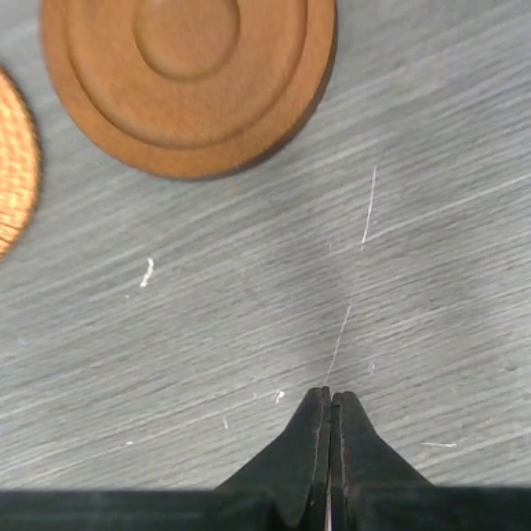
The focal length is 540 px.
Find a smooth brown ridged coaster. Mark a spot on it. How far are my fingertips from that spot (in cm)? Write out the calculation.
Where the fingertips would meet: at (330, 402), depth: about 14.9 cm
Smooth brown ridged coaster: at (188, 88), depth: about 19.6 cm
Forward = object depth - fingertip depth = 19.6 - 14.9 = 4.7 cm
Right of the fingertips: about -5.3 cm
Down from the fingertips: about -10.8 cm
Straight-line distance = sqrt(forward^2 + right^2 + down^2) = sqrt(4.7^2 + (-5.3)^2 + (-10.8)^2) = 12.9 cm
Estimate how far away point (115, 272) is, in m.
0.218
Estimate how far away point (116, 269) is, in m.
0.218
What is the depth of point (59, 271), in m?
0.221
